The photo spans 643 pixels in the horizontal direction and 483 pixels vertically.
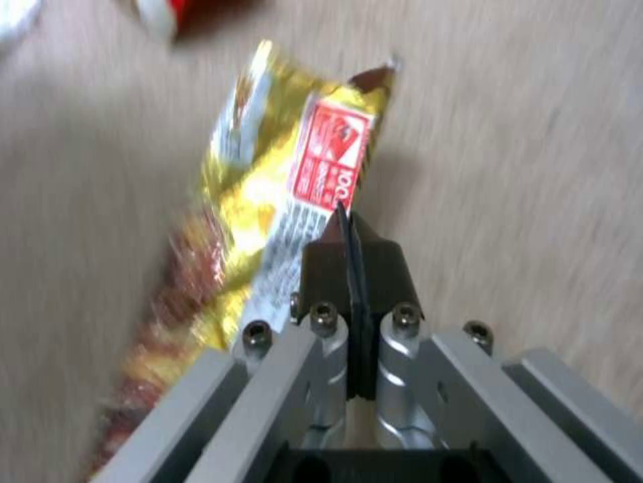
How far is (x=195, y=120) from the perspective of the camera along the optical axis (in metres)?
0.212

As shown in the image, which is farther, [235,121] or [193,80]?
[193,80]

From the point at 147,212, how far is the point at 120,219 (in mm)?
16

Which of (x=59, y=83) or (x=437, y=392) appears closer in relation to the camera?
(x=437, y=392)

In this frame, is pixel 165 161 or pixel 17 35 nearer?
pixel 165 161

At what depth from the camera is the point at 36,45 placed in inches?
11.00

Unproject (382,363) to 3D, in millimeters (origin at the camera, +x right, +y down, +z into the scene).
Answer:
(17, 27, 96)

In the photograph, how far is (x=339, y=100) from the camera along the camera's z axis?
0.154 m

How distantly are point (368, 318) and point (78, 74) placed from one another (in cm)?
28.0

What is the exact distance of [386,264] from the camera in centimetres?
11.3

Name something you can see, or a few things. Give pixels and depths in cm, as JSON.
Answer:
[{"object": "gold-yellow snack wrapper", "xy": [267, 201], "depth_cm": 15.7}]

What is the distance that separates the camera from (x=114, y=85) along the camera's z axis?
0.789 ft

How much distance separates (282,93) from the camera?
16.0 centimetres

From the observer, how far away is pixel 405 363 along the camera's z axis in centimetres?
9.1

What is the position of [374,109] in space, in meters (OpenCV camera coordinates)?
(0.024, -0.045, 0.150)

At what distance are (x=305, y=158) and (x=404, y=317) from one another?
0.268ft

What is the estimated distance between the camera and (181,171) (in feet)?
0.643

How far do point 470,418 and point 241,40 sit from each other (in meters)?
0.237
